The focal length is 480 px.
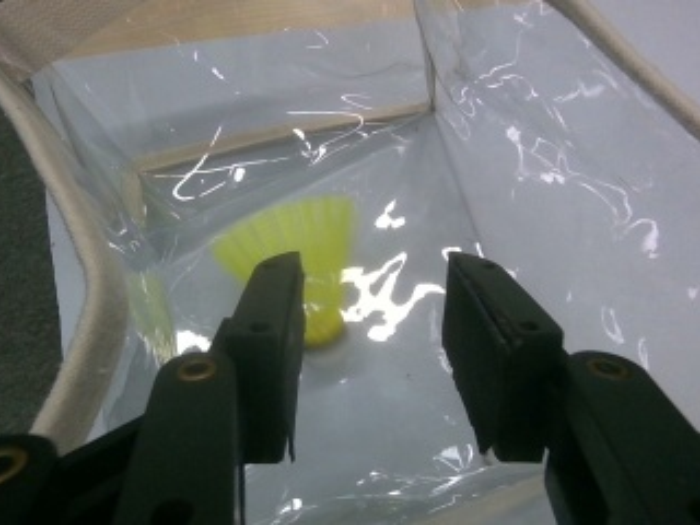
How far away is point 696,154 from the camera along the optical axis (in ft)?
1.135

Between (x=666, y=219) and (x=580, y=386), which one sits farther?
(x=666, y=219)

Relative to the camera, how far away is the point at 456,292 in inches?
3.68

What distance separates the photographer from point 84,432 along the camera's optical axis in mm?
61

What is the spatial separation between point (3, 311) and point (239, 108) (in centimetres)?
89.9

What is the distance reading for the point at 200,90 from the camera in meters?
0.299

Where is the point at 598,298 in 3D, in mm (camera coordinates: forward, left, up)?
(301, -154, -22)

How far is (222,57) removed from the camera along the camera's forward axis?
1.012ft

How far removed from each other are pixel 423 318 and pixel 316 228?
0.269 ft

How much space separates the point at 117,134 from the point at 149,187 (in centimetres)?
4.3

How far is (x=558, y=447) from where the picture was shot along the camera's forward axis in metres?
0.071

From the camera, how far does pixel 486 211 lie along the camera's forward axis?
12.10 inches

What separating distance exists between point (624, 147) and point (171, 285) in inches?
12.44

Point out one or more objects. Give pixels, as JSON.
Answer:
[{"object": "clear bag", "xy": [567, 165]}]

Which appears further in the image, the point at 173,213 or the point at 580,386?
the point at 173,213

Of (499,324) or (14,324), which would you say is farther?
(14,324)

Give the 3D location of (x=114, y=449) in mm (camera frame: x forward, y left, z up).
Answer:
(62, 32, -25)

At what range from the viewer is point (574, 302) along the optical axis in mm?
298
